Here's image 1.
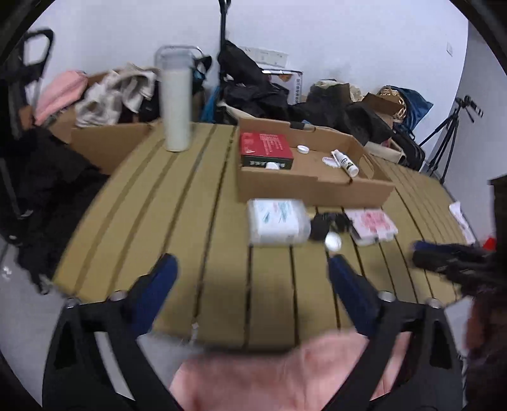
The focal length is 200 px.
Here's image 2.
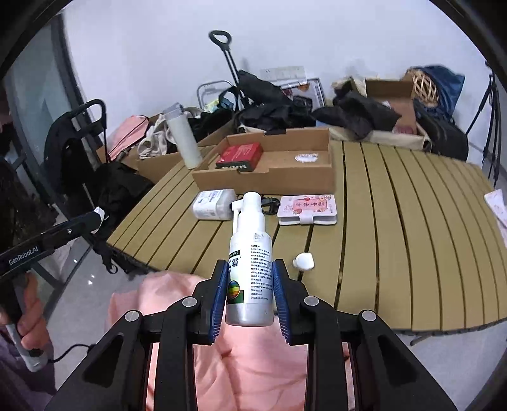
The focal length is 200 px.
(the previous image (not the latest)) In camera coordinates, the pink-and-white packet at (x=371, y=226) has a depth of 29 cm.
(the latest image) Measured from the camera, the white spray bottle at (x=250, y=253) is 11 cm away.
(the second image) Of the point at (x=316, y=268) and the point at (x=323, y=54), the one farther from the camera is the point at (x=323, y=54).
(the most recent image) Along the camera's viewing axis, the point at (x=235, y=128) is 79 cm out.
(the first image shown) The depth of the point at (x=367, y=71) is 77 cm.
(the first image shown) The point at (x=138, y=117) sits 51 cm from the camera.
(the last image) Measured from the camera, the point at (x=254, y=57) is 85 cm away.
